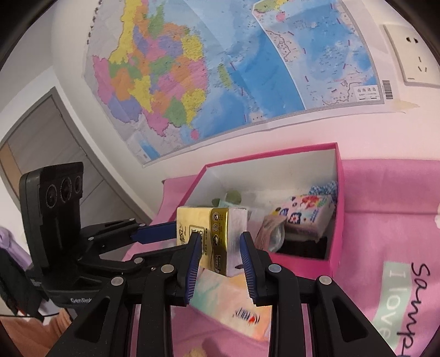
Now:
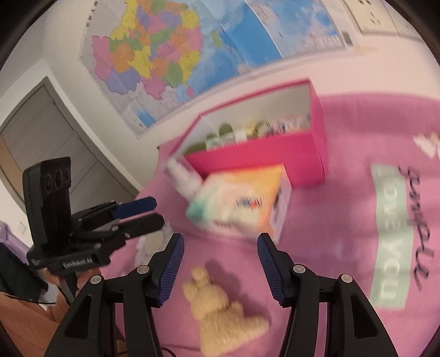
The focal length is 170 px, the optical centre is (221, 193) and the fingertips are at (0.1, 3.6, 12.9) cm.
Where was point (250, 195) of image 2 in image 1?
[250, 309]
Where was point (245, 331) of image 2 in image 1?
out of view
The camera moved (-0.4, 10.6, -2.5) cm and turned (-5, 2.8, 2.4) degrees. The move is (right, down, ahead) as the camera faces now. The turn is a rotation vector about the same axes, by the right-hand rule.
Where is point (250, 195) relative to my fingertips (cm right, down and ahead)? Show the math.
Match in image 1: (250, 309)
Lens distortion: too large to triangulate
Depth by eye ≈ 18.8 cm
Right of the camera = (x - centre x) * depth / focal length = (250 - 221) * 18.8 / 170 = 3.2 cm
Down from the camera = (y - centre y) * depth / focal length = (195 - 193) * 18.8 / 170 = 0.2 cm
From the fingertips = (right, down, depth) - fingertips = (3.2, 0.2, 18.8) - (0.1, 3.6, 12.9) = (3.1, -3.4, 5.9) cm
Between the fingers? no
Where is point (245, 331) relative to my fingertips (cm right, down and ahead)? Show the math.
Match in image 1: out of view, so can't triangulate
Depth by eye ≈ 11.3 cm
Right of the camera ≈ 2.1 cm
Down from the camera ≈ 12.4 cm
From the fingertips = (right, down, depth) - fingertips = (2.1, 12.4, 11.3) - (0.1, 3.6, 12.9) = (2.0, 8.8, -1.6) cm
Between the fingers? no
